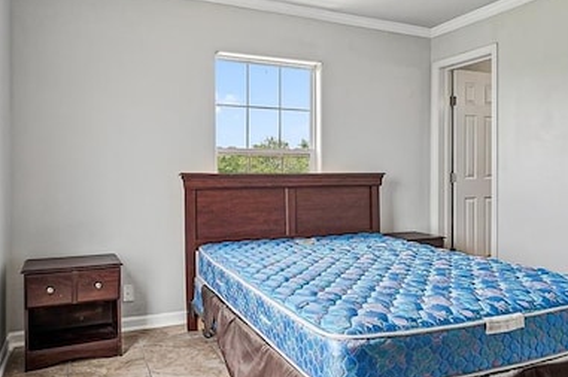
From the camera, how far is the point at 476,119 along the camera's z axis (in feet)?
16.0

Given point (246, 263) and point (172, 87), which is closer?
point (246, 263)

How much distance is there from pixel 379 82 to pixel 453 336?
10.6 feet

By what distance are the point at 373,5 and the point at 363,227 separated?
76.6 inches

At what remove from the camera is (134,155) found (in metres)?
3.65

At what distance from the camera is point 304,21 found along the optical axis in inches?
166

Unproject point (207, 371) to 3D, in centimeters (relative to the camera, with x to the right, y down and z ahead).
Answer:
(-45, 108, 290)

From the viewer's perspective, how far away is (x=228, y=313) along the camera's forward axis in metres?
2.75

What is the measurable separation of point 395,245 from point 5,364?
2.66 m

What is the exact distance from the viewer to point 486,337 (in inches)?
70.0

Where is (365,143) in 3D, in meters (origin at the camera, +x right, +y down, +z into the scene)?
(0.78, -0.42, 4.51)

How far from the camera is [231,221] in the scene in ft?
12.4

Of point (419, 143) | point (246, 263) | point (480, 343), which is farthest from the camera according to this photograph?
point (419, 143)

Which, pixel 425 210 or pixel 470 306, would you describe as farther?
pixel 425 210

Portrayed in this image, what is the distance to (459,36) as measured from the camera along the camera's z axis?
4.47 m

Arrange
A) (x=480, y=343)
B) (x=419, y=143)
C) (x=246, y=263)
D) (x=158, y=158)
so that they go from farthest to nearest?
1. (x=419, y=143)
2. (x=158, y=158)
3. (x=246, y=263)
4. (x=480, y=343)

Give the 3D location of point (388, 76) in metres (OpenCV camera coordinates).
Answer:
(1.01, -1.08, 4.61)

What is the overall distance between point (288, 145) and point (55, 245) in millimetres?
1988

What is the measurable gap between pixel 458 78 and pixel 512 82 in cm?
88

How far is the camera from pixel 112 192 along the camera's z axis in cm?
359

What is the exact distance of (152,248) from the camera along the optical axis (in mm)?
3692

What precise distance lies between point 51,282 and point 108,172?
910 mm

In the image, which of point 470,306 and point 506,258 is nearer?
point 470,306
